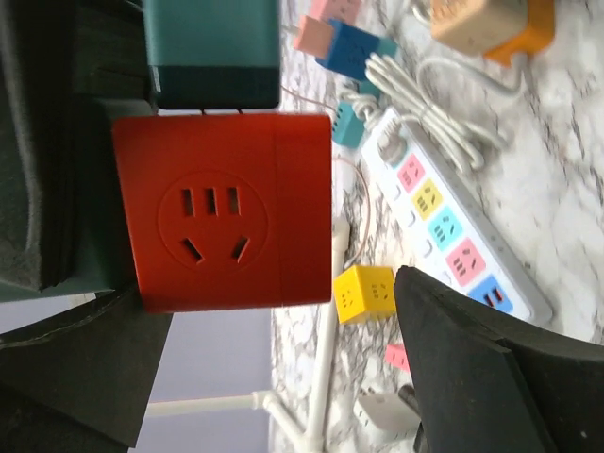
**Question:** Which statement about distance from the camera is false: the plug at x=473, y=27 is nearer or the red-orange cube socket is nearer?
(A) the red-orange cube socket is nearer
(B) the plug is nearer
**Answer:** B

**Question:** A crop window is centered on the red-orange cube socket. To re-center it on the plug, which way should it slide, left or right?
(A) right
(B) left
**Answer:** A

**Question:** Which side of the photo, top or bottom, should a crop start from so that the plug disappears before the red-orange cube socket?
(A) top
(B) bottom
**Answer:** A

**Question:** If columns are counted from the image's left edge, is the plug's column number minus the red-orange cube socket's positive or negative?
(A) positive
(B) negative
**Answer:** A

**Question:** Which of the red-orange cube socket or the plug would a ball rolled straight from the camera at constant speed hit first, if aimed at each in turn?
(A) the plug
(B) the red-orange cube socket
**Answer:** B

